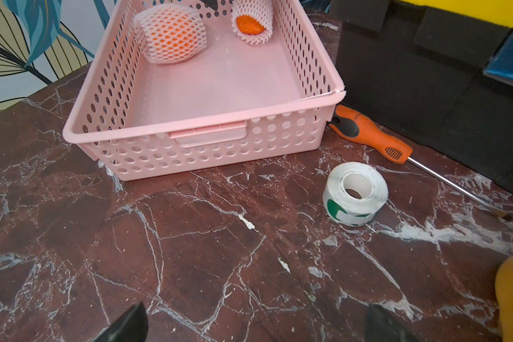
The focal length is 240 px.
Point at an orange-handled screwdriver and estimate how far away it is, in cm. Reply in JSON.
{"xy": [354, 127], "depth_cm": 26.7}
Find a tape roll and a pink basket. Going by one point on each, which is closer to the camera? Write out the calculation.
Tape roll: pixel (349, 211), depth ≈ 21.4 cm
Pink basket: pixel (149, 112), depth ≈ 34.0 cm
Comparison: 21.4 < 34.0
Closer to the camera: tape roll
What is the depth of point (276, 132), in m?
0.236
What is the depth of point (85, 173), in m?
0.293
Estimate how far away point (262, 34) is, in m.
0.391
